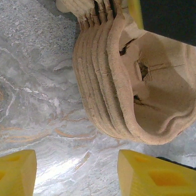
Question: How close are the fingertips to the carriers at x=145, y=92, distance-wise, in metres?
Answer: approx 0.130 metres

